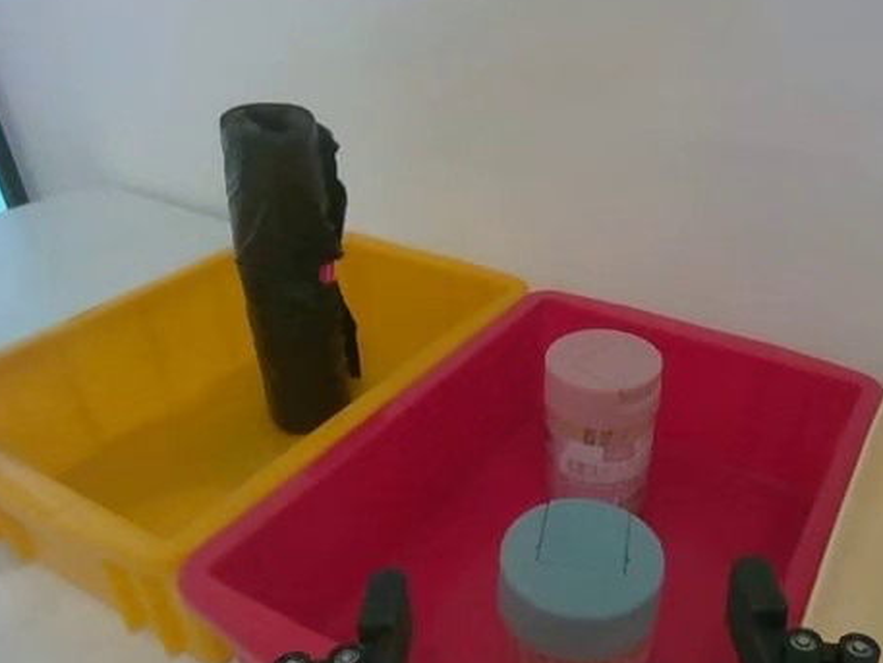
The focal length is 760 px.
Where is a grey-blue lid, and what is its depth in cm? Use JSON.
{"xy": [580, 559], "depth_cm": 22.4}
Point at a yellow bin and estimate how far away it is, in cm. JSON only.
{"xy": [107, 439], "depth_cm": 38.4}
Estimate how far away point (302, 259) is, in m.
0.349
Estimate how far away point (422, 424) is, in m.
0.328
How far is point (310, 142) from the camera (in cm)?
32.6
